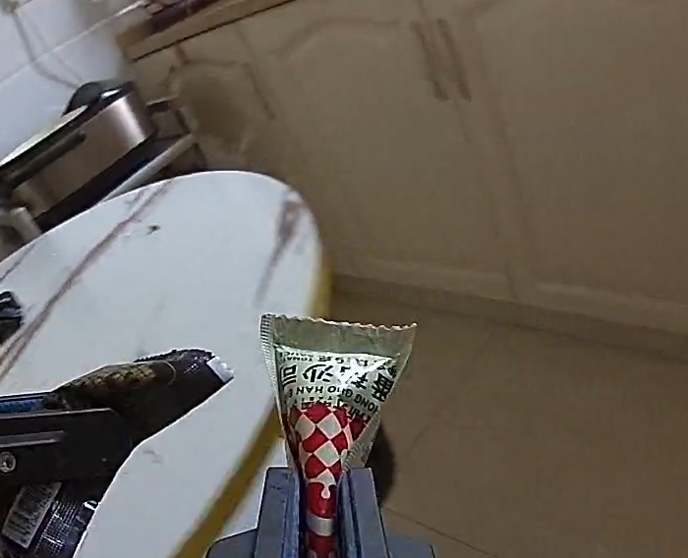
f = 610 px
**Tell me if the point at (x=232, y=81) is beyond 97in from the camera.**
No.

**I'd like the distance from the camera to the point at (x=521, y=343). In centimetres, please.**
The point at (x=521, y=343) sits about 119.2cm away.

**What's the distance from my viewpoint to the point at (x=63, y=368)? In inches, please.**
13.8in, roughly.

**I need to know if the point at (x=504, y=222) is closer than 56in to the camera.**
Yes.

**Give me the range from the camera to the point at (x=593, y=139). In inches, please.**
33.2in, roughly.

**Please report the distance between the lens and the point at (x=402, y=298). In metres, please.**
That's 1.390m.

